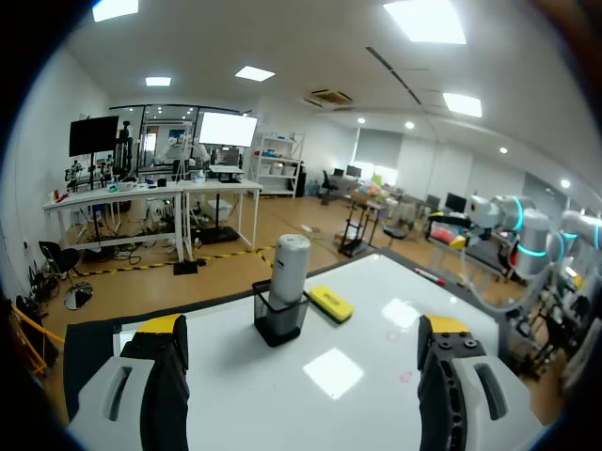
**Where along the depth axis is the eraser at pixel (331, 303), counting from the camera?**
The camera sees the eraser at pixel (331, 303) at a depth of 0.42 metres.

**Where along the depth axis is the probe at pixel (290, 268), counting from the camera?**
The camera sees the probe at pixel (290, 268) at a depth of 0.27 metres.

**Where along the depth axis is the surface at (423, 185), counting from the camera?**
The camera sees the surface at (423, 185) at a depth of 4.35 metres.

